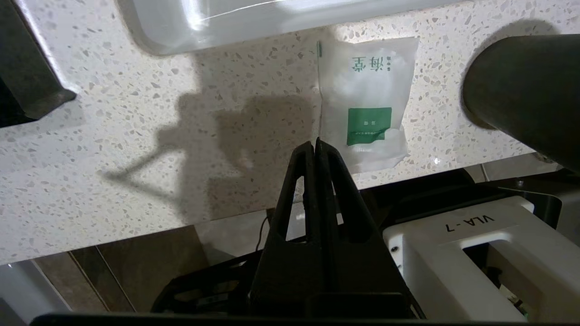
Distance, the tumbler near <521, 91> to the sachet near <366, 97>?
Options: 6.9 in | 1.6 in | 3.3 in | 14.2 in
3.3 in

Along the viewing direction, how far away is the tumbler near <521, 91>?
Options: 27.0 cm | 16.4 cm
16.4 cm

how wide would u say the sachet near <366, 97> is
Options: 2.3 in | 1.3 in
2.3 in

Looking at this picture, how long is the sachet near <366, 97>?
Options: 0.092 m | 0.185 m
0.092 m

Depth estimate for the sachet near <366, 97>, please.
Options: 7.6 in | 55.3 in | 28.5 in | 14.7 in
7.6 in

